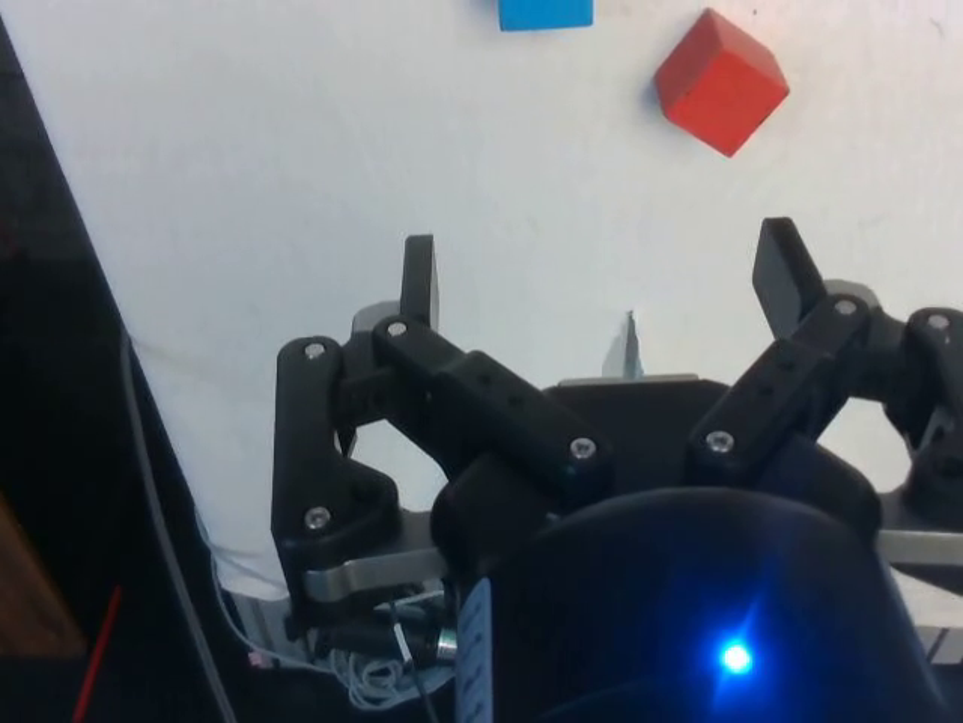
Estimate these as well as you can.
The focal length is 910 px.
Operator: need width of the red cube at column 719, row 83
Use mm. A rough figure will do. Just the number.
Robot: 66
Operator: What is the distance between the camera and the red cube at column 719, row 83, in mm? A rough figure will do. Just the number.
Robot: 497
